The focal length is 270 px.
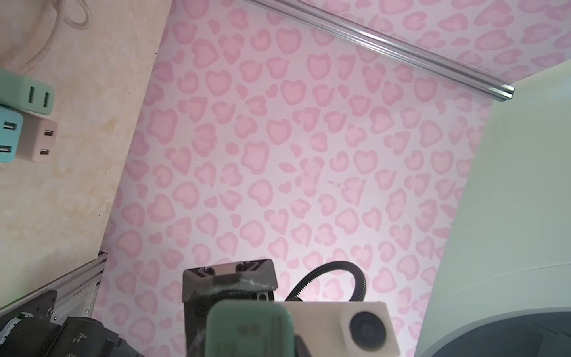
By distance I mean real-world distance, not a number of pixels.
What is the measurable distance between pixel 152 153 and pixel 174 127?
8.7 centimetres

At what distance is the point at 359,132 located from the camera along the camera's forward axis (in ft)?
2.658

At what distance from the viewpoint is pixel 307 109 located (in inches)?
30.65

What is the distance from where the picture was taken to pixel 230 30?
734 millimetres

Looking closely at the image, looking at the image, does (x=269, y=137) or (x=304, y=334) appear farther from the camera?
(x=269, y=137)

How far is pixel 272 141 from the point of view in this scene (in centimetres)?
75.4

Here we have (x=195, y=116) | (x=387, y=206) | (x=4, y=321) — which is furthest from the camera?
(x=387, y=206)

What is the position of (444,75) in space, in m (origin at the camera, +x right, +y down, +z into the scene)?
(0.435, -0.265, 0.843)

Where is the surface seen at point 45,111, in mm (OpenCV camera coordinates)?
(-223, -59, 221)

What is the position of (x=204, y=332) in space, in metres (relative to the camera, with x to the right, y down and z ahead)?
(-0.028, 0.049, 0.085)

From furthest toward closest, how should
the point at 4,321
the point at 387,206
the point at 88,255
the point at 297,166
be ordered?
the point at 387,206 → the point at 297,166 → the point at 88,255 → the point at 4,321

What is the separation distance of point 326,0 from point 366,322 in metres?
0.745

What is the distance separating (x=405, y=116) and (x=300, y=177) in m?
0.346

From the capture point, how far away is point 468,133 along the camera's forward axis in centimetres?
88.2

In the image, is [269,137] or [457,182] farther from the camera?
[457,182]

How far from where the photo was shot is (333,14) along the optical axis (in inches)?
30.06

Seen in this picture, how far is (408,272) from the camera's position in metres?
0.840

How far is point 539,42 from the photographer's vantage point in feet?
2.364

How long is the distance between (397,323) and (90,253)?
2.826 ft

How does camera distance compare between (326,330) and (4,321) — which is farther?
(4,321)

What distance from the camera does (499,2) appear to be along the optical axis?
647 millimetres

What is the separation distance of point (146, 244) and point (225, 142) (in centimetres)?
33.8

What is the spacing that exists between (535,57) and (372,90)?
1.184 feet
